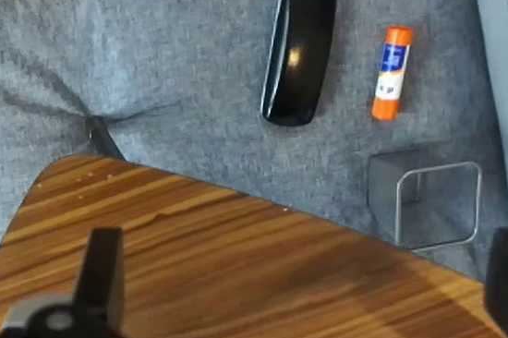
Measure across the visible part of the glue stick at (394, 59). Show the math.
Actual size ≈ 10.7 cm
Endpoints: (382, 120), (401, 25)
Size in the image = sqrt((401 - 382)^2 + (120 - 25)^2) = 97 px
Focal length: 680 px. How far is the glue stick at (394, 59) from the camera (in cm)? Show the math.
Distance from the camera = focal length * actual size / size in the image = 680 * 10.7 / 97 = 75.0 cm
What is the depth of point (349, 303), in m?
0.307
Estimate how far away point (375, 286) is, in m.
0.308
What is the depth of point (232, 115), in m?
0.775
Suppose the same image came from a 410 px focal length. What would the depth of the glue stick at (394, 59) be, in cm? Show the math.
Distance from the camera = focal length * actual size / size in the image = 410 * 10.7 / 97 = 45.2 cm
